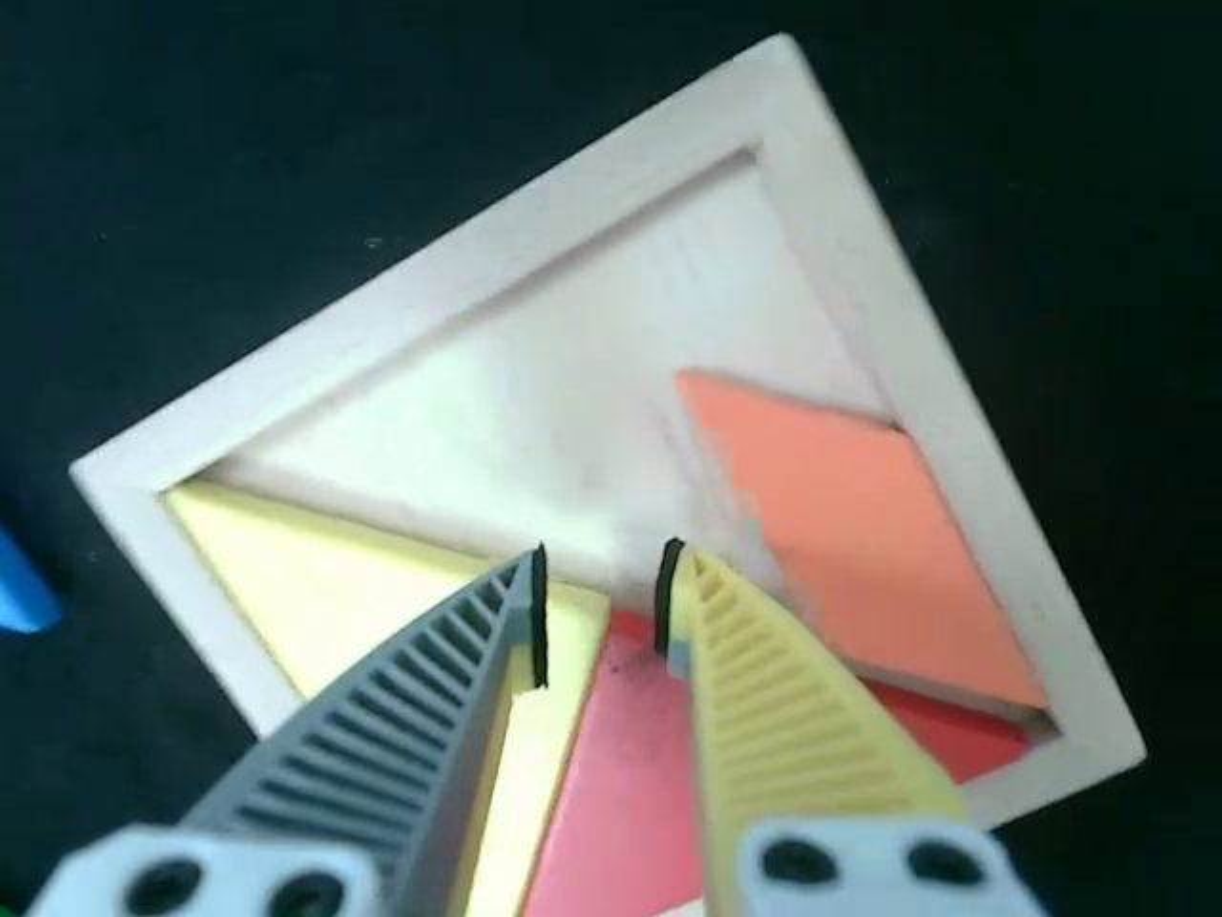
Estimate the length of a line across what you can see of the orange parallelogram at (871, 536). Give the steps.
Real size ≈ 2.5 cm
Endpoints: (791, 583), (940, 496)
Size in pixels = √((940 - 791)² + (583 - 496)²) = 173 px
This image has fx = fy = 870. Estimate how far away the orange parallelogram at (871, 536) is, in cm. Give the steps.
Distance = focal length · real size / size in pixels = 870 · 2.5 / 173 = 12.6 cm
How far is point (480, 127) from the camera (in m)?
0.13
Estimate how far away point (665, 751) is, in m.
0.14
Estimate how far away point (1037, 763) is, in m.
0.14
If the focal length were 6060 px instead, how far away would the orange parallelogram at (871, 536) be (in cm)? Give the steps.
Distance = focal length · real size / size in pixels = 6060 · 2.5 / 173 = 87.6 cm
